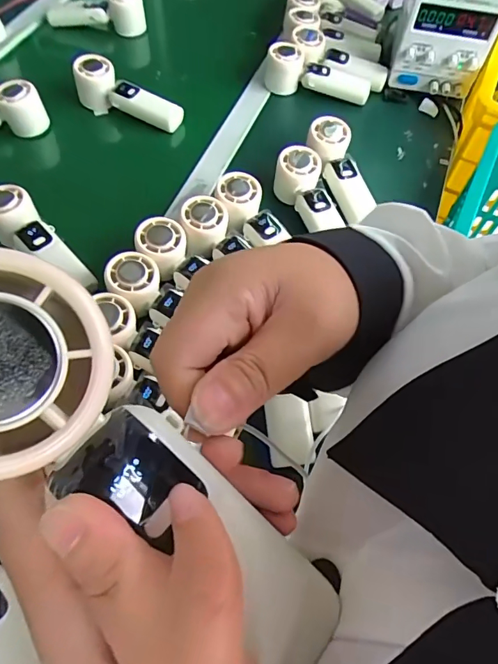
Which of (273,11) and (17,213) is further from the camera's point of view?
(273,11)

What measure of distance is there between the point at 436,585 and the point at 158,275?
412 mm

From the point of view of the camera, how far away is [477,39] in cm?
66.2

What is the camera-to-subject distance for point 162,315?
1.592 feet

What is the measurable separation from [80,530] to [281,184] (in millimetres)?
547

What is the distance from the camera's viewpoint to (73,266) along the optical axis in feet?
1.725

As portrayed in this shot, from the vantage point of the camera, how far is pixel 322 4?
0.795 meters

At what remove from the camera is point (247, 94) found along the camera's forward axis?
74.3 cm

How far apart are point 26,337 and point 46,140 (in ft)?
2.275

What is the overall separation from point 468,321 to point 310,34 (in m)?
0.720

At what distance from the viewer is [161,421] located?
14.8cm

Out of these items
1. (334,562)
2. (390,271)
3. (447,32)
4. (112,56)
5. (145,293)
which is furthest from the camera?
(112,56)

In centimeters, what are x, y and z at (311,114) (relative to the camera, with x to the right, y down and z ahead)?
(10.2, -35.9, 74.9)

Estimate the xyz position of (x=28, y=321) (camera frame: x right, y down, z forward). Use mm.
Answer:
(-53, -2, 109)

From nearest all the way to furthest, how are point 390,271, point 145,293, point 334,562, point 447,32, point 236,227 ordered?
point 334,562 < point 390,271 < point 145,293 < point 236,227 < point 447,32

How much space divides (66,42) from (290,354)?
92.8 centimetres

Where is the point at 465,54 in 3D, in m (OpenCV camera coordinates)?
(0.323, -0.415, 0.678)

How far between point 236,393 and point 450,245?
0.523ft

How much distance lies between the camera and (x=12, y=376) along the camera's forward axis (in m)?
0.107

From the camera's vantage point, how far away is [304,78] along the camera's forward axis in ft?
2.329

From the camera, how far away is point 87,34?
2.657 feet

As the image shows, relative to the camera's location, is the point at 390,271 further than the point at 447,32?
No

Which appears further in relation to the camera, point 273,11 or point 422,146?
point 273,11
